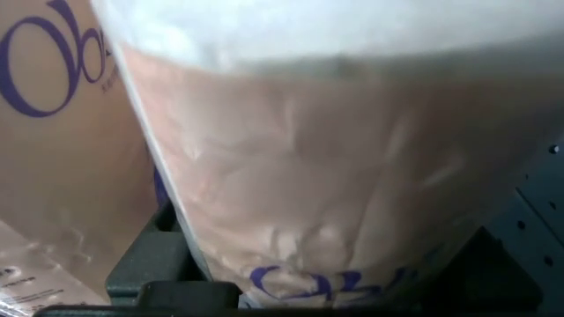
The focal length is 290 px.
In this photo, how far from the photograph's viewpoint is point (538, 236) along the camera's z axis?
0.172 meters

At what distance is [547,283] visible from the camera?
6.52 inches

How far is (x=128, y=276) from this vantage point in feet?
0.234

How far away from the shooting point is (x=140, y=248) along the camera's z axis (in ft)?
0.255

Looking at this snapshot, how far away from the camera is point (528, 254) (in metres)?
0.175

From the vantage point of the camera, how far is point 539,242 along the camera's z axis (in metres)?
0.170

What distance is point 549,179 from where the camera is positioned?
0.176m

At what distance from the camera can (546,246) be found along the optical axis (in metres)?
0.167
